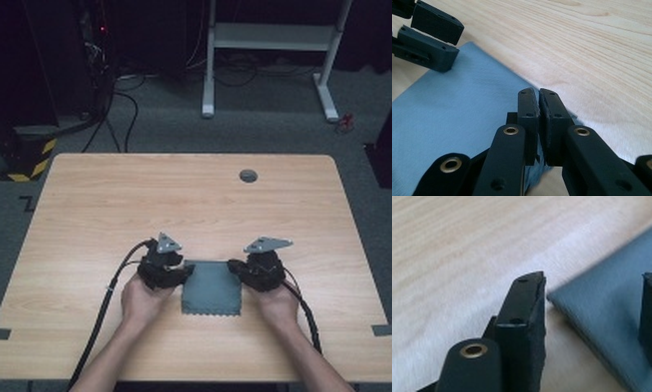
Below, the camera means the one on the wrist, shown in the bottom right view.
1. Find the depth of pixel (488, 220). (in centimetres) Round it. Reply in plain English.
The camera sees pixel (488, 220) at a depth of 14 centimeters.
2. I'd like the distance from the camera to pixel (404, 362). (in centimetres) Round it. Reply in plain English.
The camera's distance to pixel (404, 362) comes out to 12 centimeters.
3. In terms of distance from the camera, does pixel (426, 266) exceed pixel (620, 274)?
yes
4. depth from camera for pixel (425, 354)
(in centimetres) Round it. Reply in plain English.
Seen from the camera, pixel (425, 354) lies at a depth of 12 centimeters.
